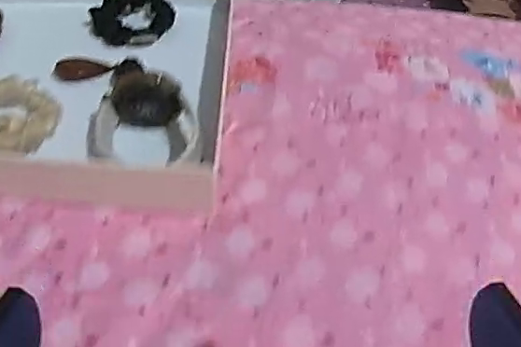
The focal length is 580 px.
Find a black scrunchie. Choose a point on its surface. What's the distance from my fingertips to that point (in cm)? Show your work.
Where the fingertips would meet: pixel (255, 284), depth ≈ 12.9 cm
Black scrunchie: pixel (148, 0), depth ≈ 45.5 cm
Ahead = object depth - fingertip depth = 45.5 - 12.9 = 32.6 cm
Right of the fingertips ≈ -8.4 cm
Down from the fingertips ≈ -13.9 cm
Distance = sqrt(ahead^2 + right^2 + down^2) = sqrt(32.6^2 + (-8.4)^2 + (-13.9)^2) = 36.4 cm
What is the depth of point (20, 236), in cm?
28.0
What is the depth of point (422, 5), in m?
1.126
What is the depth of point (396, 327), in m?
0.247
